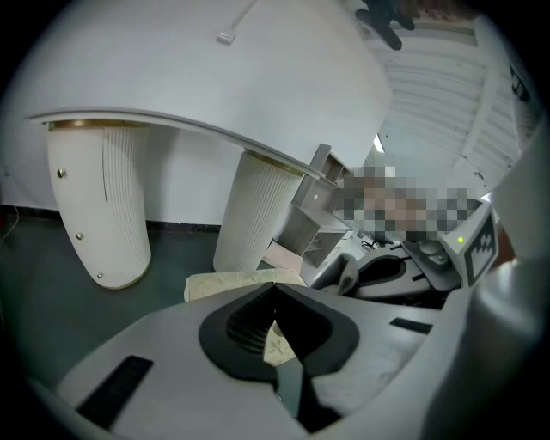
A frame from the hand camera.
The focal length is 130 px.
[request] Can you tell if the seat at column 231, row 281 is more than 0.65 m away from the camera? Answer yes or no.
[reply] No.
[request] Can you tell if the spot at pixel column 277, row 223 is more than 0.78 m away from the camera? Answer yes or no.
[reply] No.
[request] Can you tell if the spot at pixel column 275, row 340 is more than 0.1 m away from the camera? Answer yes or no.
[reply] Yes.
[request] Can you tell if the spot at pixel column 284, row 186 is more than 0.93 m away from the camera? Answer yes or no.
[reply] No.
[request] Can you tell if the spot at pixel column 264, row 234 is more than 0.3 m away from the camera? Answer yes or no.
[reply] Yes.
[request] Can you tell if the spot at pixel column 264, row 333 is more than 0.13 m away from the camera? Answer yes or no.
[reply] No.
